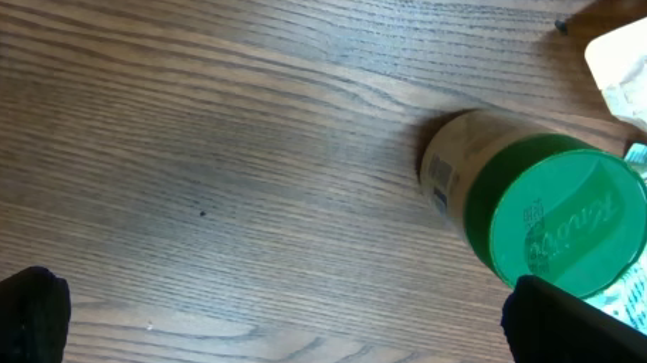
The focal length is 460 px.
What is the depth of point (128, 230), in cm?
25.9
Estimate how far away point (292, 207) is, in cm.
26.1
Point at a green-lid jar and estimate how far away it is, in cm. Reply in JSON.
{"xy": [544, 200], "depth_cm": 17.6}
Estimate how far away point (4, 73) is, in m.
0.238
